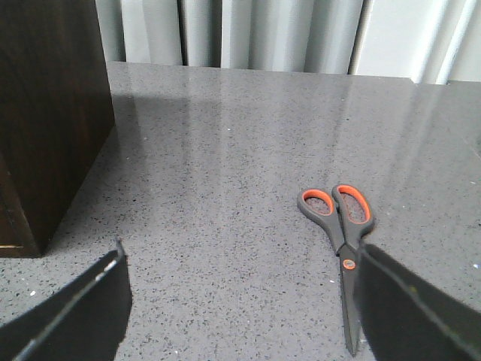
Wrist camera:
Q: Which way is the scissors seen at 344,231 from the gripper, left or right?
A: Right
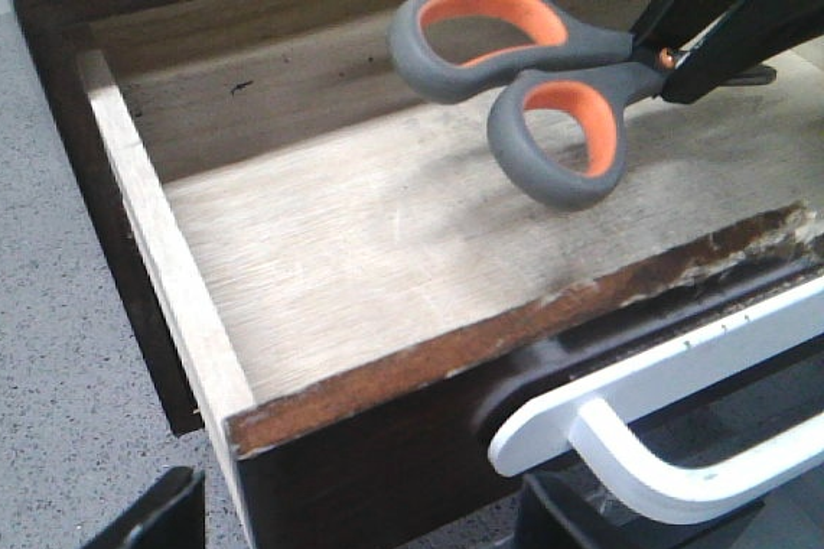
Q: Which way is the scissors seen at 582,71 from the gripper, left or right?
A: Right
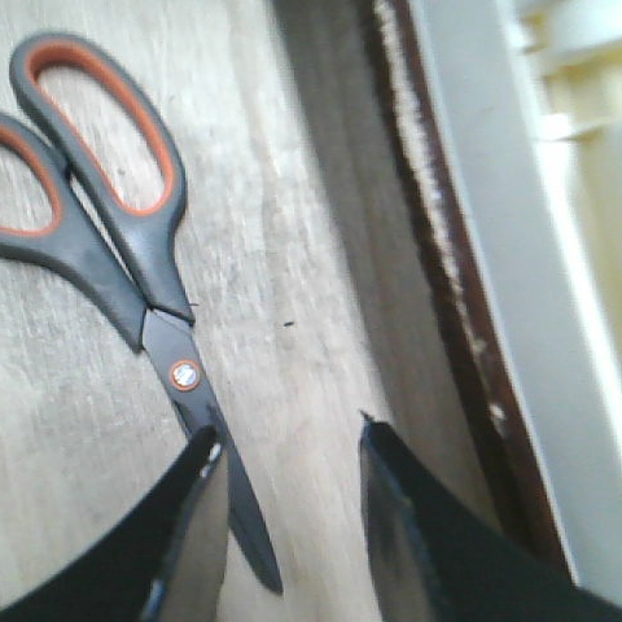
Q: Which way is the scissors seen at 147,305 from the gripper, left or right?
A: Left
